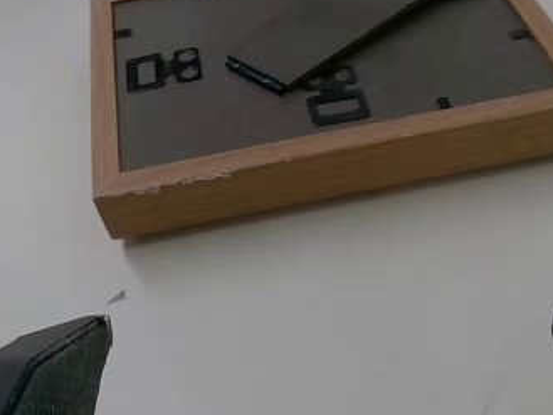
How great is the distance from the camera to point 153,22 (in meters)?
0.269

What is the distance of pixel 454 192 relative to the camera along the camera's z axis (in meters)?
0.223

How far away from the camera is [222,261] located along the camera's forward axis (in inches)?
8.33

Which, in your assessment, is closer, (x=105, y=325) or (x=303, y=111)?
(x=105, y=325)

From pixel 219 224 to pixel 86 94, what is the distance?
0.312 feet

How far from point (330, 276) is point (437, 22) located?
110mm

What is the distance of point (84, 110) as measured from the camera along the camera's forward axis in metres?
0.269

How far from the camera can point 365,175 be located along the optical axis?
219mm

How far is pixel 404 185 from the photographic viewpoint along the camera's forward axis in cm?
22.6

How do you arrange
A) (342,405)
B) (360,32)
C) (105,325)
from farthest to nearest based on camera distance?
(360,32) → (342,405) → (105,325)

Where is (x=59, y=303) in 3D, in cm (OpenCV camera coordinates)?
(-6.8, 3.0, 20.6)

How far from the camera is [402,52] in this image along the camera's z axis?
24.1 centimetres

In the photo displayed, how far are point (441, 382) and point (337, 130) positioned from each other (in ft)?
0.282

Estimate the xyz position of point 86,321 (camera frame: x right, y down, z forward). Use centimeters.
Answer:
(-2.7, 1.7, 9.4)

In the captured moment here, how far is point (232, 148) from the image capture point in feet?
0.709

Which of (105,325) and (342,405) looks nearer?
(105,325)

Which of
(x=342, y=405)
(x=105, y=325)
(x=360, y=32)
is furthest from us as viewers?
(x=360, y=32)

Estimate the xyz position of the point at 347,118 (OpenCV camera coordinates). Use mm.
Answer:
(23, -29, 220)

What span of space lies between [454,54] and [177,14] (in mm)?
110

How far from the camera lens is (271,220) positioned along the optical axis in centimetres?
22.1

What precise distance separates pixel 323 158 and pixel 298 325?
5.3 cm

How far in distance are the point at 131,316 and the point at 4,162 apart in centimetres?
9.3

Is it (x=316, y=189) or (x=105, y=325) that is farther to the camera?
(x=316, y=189)
